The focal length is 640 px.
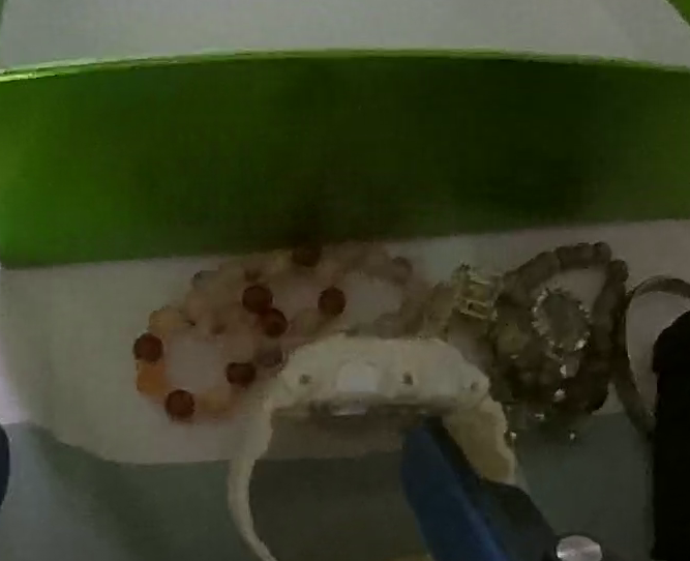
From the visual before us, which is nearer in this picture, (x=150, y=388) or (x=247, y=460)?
(x=247, y=460)

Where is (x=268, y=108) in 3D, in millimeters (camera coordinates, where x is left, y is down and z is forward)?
(16, -37, 134)

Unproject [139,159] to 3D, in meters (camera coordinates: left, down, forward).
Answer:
(0.047, -0.028, 0.138)

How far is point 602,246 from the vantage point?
0.680 feet

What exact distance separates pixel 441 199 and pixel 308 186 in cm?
4.1

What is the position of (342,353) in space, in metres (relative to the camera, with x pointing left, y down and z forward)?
(0.000, 0.015, 0.133)

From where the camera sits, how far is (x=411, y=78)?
13.5cm

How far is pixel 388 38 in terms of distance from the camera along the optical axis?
24.7cm

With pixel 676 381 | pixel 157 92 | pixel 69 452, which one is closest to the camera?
pixel 157 92

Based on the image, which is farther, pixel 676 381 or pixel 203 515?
pixel 676 381

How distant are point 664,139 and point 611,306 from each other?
5.6cm

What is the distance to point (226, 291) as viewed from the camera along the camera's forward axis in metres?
0.175

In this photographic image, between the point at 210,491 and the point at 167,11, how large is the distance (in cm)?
18.6

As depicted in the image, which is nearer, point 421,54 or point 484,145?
point 421,54

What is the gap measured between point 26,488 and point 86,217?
71 mm

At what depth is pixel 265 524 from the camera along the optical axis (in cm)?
14.7

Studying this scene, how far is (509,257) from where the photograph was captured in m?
0.202

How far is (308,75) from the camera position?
0.128 m

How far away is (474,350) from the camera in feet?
0.573

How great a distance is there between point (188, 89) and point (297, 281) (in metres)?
0.071

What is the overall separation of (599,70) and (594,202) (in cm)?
6.4

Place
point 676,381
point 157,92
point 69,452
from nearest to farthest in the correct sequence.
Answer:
point 157,92 < point 69,452 < point 676,381

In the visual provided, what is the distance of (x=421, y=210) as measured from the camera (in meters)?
0.183
